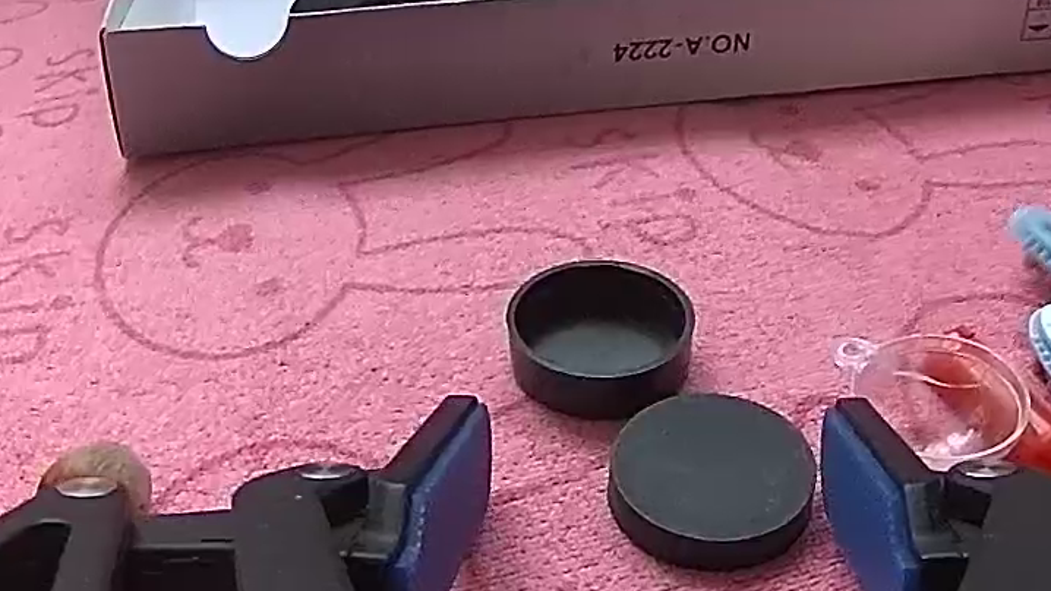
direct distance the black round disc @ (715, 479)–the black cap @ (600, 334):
42mm
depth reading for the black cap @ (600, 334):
203mm
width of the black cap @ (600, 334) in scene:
34mm
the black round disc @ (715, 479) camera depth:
171mm
